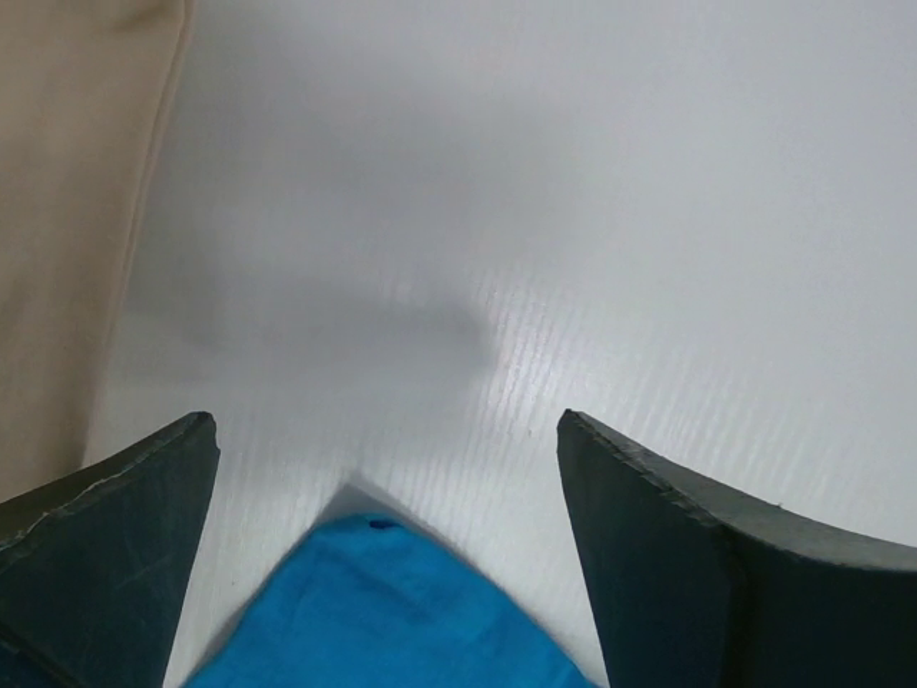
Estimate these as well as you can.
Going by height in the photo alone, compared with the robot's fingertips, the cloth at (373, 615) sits lower.
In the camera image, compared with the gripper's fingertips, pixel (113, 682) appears lower.
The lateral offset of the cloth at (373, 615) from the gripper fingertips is 0.5 cm left.
